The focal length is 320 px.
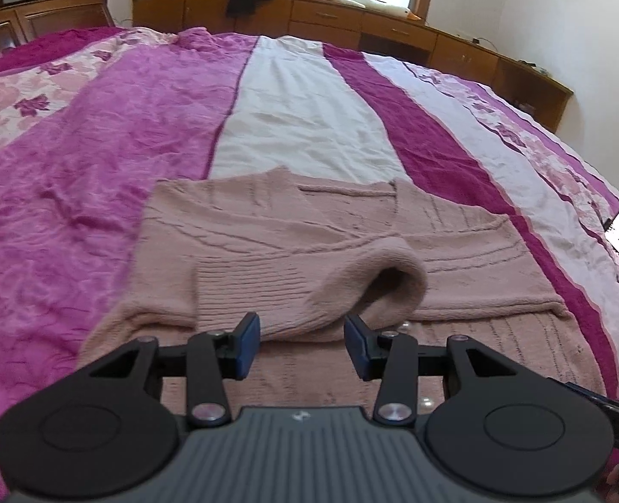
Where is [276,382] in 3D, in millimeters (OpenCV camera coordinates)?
(-21, 84, 192)

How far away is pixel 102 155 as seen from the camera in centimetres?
33.6

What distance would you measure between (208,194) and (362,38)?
227.9 centimetres

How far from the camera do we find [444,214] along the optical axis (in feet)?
1.306

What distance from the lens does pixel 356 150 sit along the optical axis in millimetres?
486

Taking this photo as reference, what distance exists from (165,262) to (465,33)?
3271mm

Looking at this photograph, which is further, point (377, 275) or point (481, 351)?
point (377, 275)

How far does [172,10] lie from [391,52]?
1.671 m

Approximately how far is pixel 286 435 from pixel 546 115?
2.707 metres

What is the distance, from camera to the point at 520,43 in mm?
1867

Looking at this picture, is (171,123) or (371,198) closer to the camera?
(371,198)

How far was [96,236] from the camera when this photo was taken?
0.853 ft

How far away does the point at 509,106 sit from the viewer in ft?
3.644

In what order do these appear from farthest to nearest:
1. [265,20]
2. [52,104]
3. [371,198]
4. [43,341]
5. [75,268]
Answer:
[265,20], [52,104], [371,198], [75,268], [43,341]

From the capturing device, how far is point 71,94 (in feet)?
1.681

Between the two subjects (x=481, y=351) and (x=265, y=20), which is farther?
(x=265, y=20)

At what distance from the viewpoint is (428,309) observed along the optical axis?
0.250m

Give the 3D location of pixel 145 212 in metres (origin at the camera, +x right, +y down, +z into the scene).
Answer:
(-0.159, -0.038, 0.278)

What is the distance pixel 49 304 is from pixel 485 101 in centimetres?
138.8

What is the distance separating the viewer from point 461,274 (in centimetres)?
30.8

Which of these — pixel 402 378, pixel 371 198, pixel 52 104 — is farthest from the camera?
pixel 52 104

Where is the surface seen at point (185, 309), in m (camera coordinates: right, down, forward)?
(-0.085, 0.040, 0.205)

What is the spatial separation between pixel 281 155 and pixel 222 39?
39.69 inches
